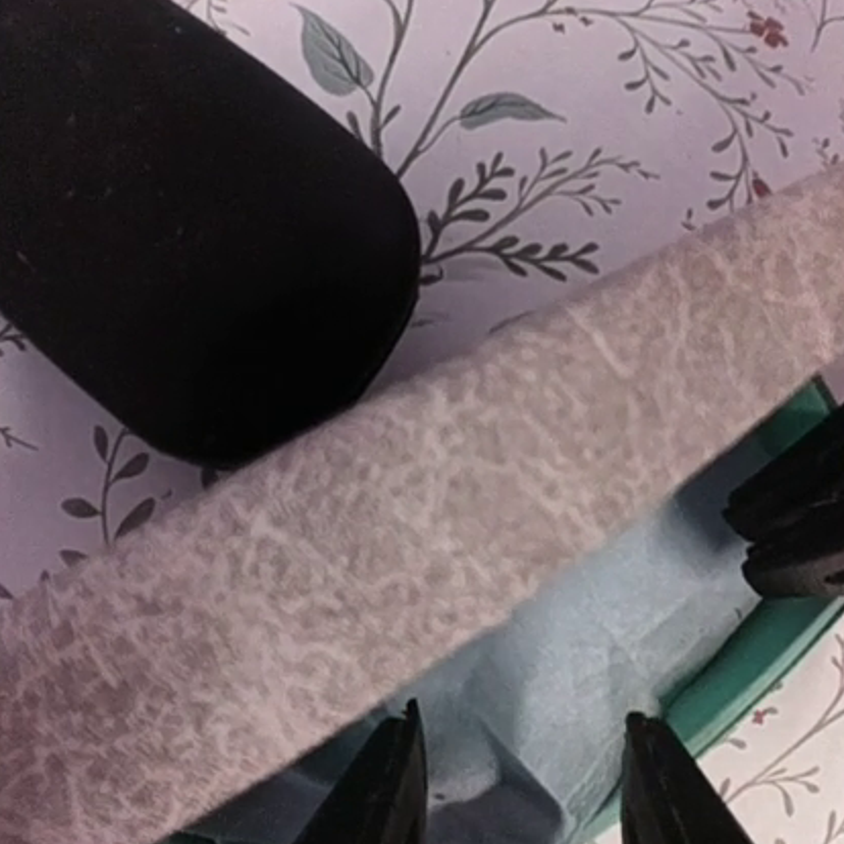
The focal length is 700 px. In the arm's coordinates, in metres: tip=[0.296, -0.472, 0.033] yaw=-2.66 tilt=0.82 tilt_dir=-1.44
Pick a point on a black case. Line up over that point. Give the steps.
Black case: pixel (186, 233)
Spot straight below the gripper: (488, 729)
Error right in the image ≈ -0.055 m
Error up in the image ≈ 0.070 m
Image right, in the arm's axes = (cos(yaw), sin(yaw)) = (cos(-2.66), sin(-2.66)) = (-0.886, -0.463)
Image up, in the arm's axes = (-sin(yaw), cos(yaw)) = (0.463, -0.886)
Move = error right × image right + error up × image up = -0.055 × (-0.886, -0.463) + 0.070 × (0.463, -0.886) = (0.081, -0.037) m
New position = tip + move = (0.296, -0.472) + (0.081, -0.037) = (0.377, -0.509) m
Distance to move = √(0.081² + (-0.037)²) = 0.089 m
Already lined up (within 0.02 m)? 0.089 ≥ 0.02, so no
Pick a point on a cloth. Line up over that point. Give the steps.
Cloth: pixel (190, 659)
Spot straight below the gripper: (488, 729)
Error right in the image ≈ -0.041 m
Error up in the image ≈ 0.016 m
Image right, in the arm's axes = (cos(yaw), sin(yaw)) = (cos(-2.66), sin(-2.66)) = (-0.886, -0.463)
Image up, in the arm's axes = (-sin(yaw), cos(yaw)) = (0.463, -0.886)
Move = error right × image right + error up × image up = -0.041 × (-0.886, -0.463) + 0.016 × (0.463, -0.886) = (0.044, 0.005) m
New position = tip + move = (0.296, -0.472) + (0.044, 0.005) = (0.340, -0.467) m
Distance to move = √(0.044² + 0.005²) = 0.044 m
Already lined up (within 0.02 m)? 0.044 ≥ 0.02, so no
